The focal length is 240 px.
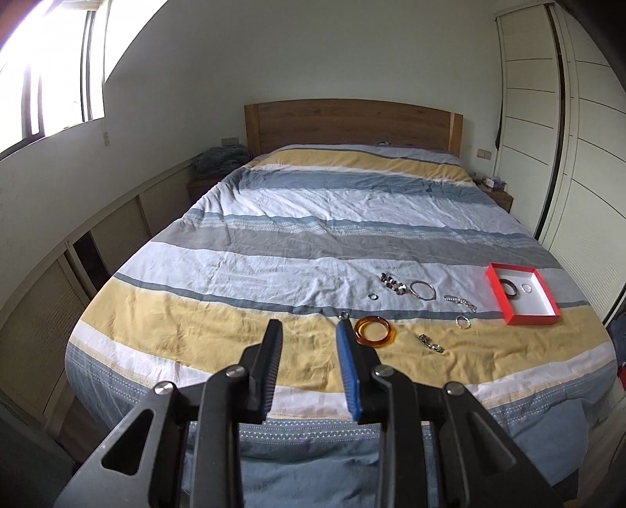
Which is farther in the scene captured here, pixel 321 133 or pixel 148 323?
pixel 321 133

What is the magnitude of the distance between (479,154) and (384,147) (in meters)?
1.056

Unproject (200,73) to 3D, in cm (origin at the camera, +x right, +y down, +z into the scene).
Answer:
(-95.6, -167.0, 144.8)

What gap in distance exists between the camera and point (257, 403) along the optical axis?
66 millimetres

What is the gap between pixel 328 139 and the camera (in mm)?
1780

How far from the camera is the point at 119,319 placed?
454mm

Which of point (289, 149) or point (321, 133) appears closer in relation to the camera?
point (289, 149)

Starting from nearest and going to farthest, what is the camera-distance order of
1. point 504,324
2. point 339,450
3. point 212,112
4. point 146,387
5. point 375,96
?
point 339,450 < point 146,387 < point 504,324 < point 375,96 < point 212,112

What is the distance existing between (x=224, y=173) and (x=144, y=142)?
0.729 meters

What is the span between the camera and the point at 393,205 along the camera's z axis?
96.9 centimetres

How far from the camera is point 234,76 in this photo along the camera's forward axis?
152.3 cm

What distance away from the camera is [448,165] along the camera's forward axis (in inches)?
56.60

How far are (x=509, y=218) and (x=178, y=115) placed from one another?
2.297 meters

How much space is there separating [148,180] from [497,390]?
1930 mm

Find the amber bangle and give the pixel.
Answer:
(374,330)

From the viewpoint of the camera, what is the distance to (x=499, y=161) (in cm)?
161.6

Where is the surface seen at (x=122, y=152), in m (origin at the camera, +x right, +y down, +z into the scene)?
(-1.115, -0.661, 0.991)

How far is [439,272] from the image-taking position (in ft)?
1.947
